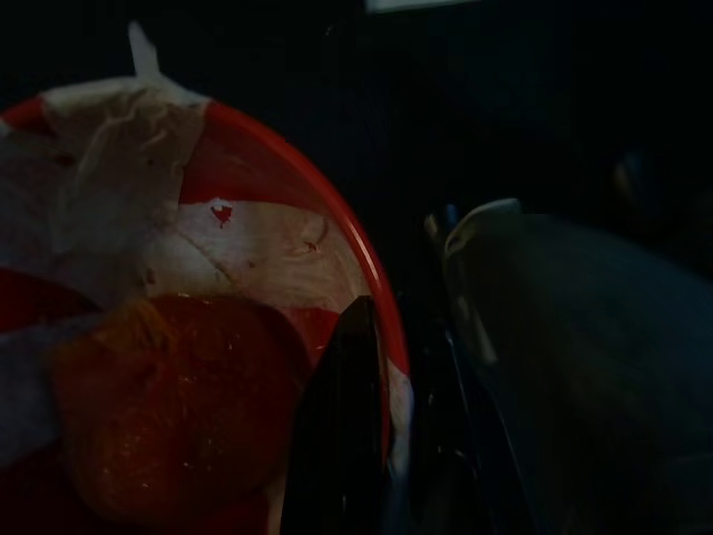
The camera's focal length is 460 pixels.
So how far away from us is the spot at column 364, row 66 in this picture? 0.572 m
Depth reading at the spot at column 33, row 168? 0.094 m
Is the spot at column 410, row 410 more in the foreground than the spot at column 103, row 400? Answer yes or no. yes
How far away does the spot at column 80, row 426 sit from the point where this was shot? 0.118 m
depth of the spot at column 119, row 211 0.121 m
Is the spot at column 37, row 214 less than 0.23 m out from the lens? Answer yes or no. yes
